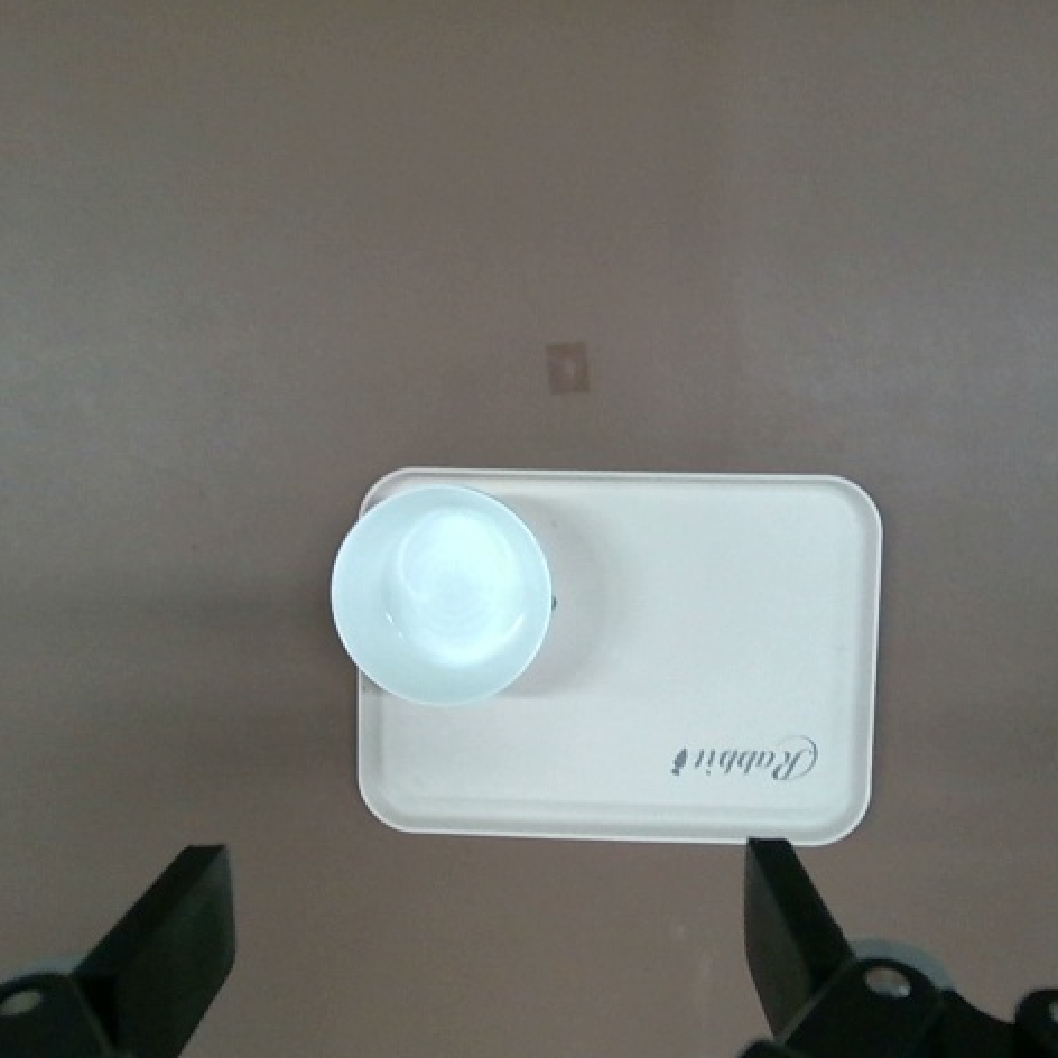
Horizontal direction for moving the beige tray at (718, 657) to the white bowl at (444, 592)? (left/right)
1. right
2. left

2. left

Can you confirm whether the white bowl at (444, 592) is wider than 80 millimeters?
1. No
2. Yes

2. Yes

